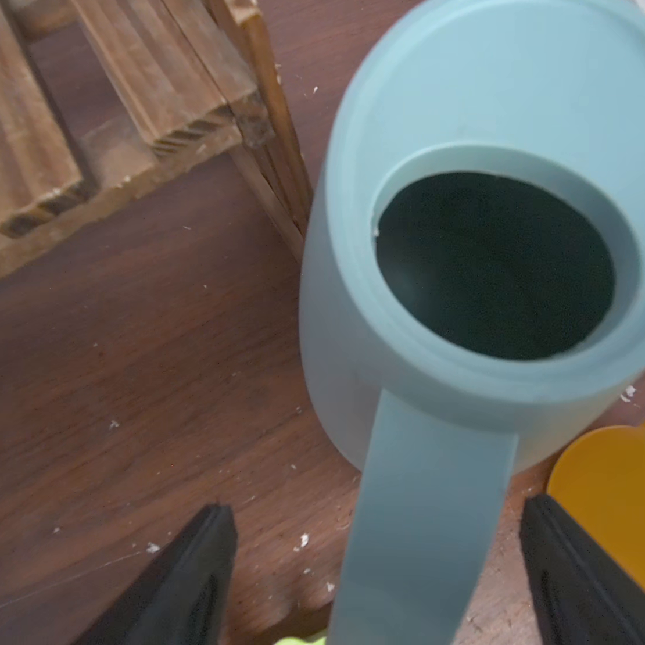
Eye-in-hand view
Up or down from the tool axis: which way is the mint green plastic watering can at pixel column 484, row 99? Up
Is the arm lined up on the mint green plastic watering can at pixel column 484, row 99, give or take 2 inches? Nope
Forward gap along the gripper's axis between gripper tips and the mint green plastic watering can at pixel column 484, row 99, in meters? Approx. 0.032 meters
